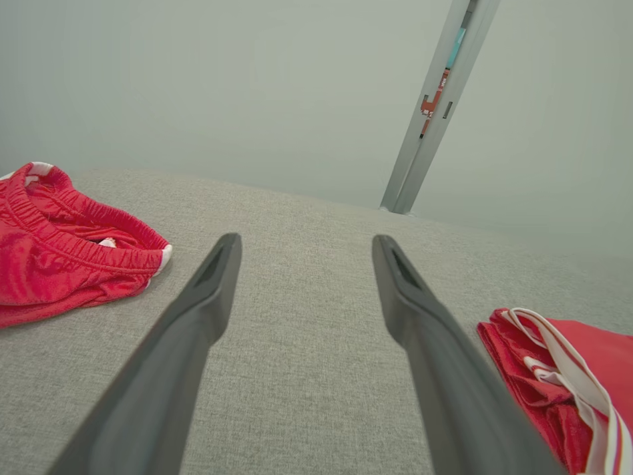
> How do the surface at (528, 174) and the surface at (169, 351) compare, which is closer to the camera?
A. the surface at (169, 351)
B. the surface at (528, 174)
A. the surface at (169, 351)
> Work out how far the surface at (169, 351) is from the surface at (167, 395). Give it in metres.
0.009 m
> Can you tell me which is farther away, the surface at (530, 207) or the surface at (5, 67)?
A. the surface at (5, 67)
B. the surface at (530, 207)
B. the surface at (530, 207)
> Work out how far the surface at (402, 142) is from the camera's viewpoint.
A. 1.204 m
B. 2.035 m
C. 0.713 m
C. 0.713 m
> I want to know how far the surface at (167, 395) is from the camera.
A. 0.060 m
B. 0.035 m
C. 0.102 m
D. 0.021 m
A. 0.060 m
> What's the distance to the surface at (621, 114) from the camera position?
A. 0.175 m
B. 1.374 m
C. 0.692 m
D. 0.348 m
C. 0.692 m
